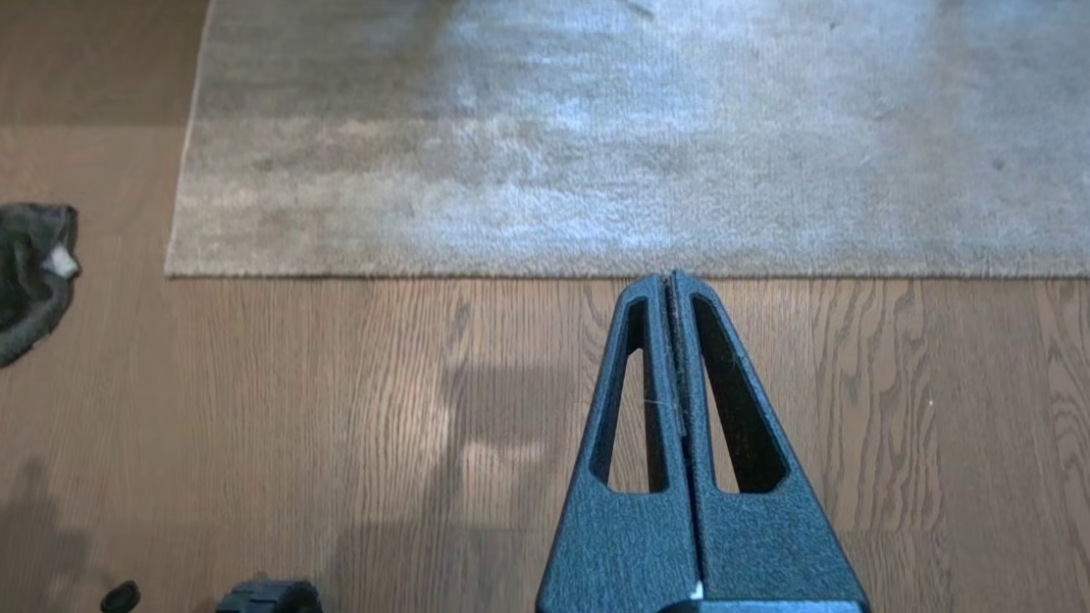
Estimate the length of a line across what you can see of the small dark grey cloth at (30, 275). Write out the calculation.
Actual size: about 16.0 cm
Opposite edges: (30, 204), (30, 346)
Size in pixels = 346 - 204 = 142 px
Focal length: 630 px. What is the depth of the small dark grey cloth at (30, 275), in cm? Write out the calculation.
Depth = focal length * actual size / size in pixels = 630 * 16.0 / 142 = 71.0 cm
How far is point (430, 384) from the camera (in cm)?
68.1
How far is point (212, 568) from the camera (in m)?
0.644
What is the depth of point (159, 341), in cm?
69.7
